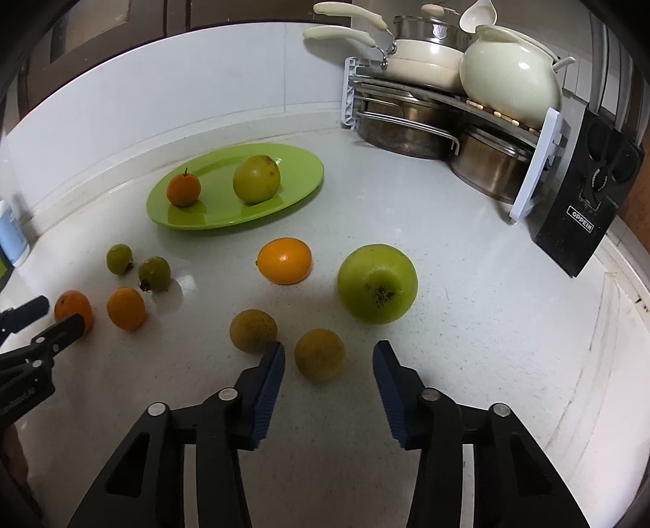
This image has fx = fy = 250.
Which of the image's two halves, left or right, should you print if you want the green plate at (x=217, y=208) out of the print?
right
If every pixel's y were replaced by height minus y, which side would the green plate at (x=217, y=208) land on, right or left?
left
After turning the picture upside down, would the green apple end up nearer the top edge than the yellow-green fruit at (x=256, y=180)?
yes
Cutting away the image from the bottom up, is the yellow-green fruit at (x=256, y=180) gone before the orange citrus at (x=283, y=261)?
no
